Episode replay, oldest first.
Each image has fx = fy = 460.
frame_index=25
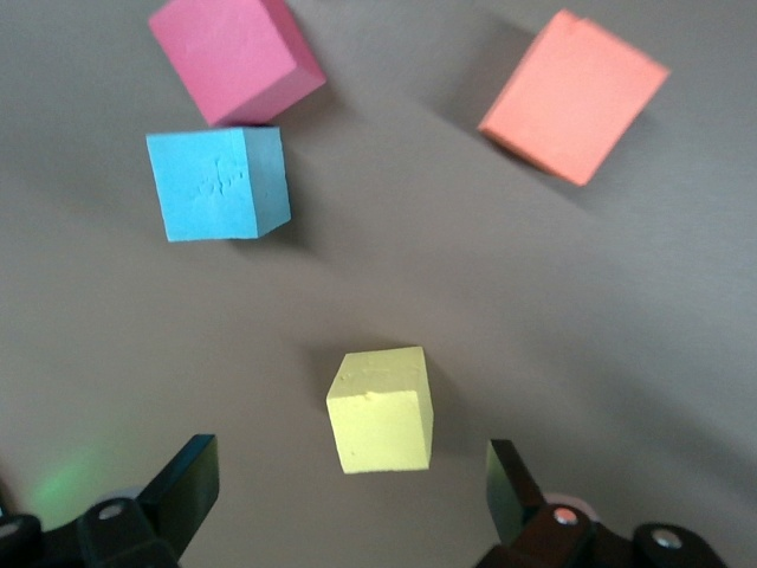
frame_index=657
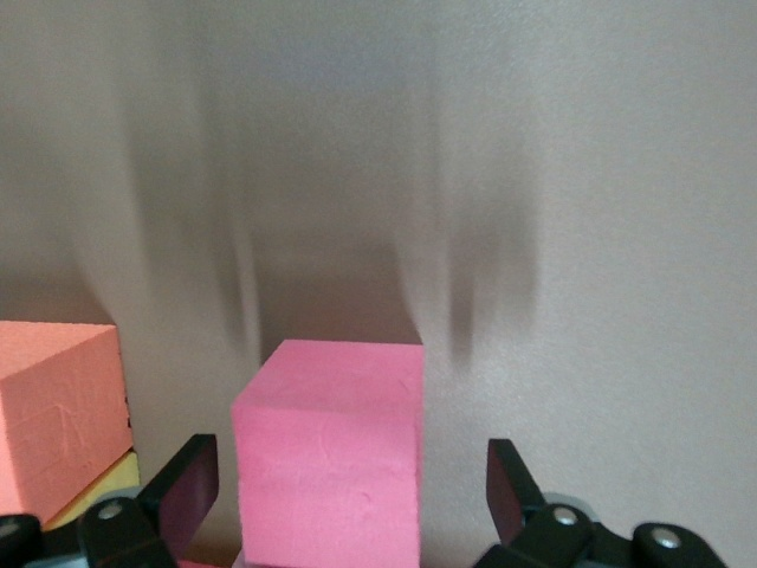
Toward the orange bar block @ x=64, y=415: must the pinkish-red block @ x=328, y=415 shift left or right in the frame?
Left
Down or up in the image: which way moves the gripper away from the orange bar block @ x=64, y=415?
Down
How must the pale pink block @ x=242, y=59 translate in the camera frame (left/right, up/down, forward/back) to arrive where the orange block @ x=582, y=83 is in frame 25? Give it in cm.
17.0cm to the right, 1.9cm down and 1.5cm back
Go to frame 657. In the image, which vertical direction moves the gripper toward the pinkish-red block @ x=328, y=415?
Up
